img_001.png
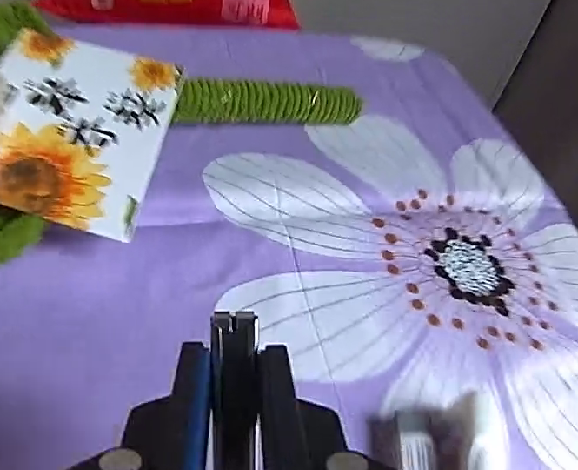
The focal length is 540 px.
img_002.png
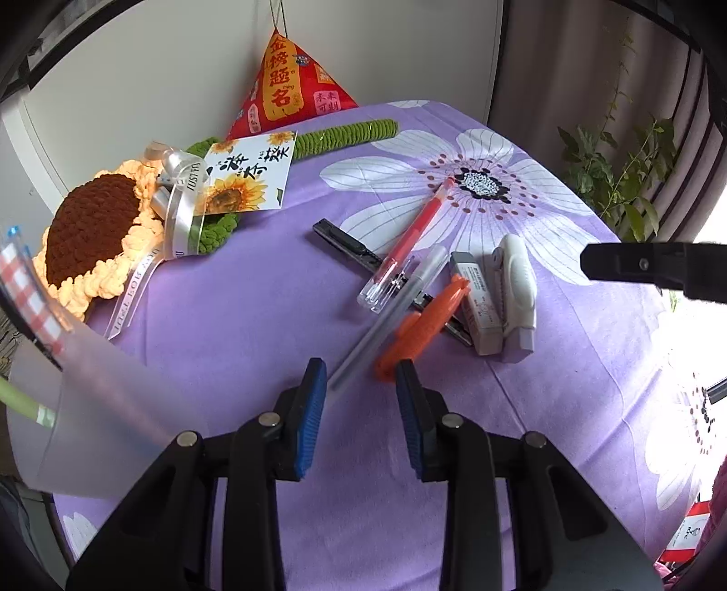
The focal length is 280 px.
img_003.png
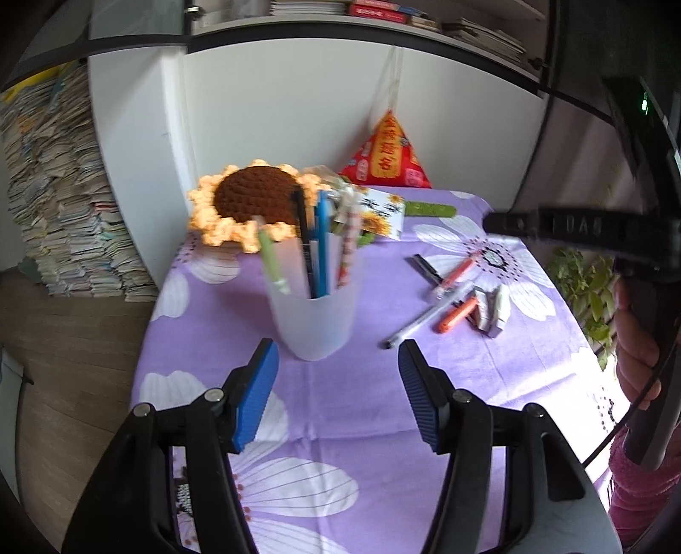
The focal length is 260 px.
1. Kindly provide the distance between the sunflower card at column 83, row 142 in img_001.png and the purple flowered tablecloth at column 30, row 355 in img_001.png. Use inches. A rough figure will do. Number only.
4
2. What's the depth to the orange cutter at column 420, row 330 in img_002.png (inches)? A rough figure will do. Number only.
5
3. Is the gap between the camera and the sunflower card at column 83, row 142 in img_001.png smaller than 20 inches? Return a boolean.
true
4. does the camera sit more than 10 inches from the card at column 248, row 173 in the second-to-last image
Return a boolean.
false
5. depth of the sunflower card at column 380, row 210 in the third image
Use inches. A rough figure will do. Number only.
15
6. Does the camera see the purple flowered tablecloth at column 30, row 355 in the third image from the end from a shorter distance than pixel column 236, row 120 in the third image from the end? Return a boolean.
true
